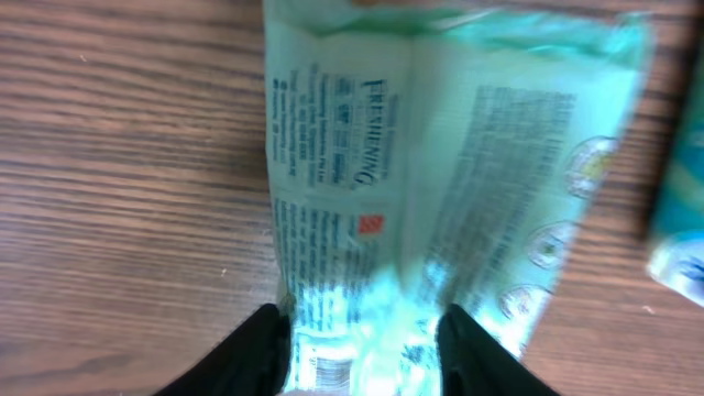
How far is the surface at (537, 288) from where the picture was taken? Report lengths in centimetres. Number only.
8.8
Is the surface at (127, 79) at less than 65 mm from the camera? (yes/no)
No.
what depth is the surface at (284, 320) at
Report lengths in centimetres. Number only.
9.5
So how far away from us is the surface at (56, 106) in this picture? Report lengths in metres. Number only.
0.098
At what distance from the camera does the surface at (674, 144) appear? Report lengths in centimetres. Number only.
9.5
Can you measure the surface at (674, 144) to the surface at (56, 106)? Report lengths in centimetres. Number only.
16.9
